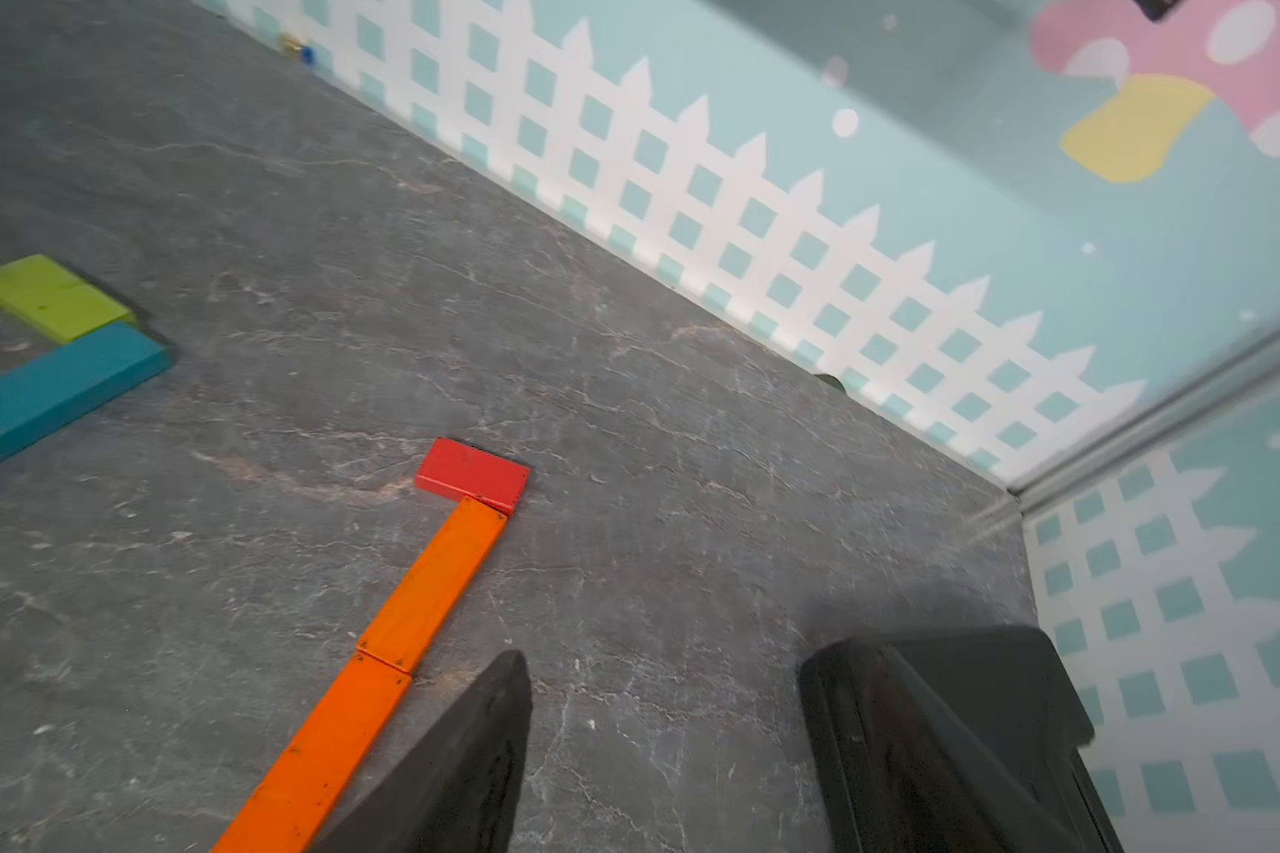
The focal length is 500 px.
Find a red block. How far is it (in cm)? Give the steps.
Position in the image: (473, 474)
Edge pixels: (424, 460), (521, 493)
Size in pixels = √((521 − 424)² + (493 − 460)²) = 102 px
Physical size ≈ 6.3 cm
Distance = focal length × physical size / size in pixels = 500 × 6.3 / 102 = 30.9 cm
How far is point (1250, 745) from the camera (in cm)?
33.2
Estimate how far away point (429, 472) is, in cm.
31.1
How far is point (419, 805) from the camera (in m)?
0.06
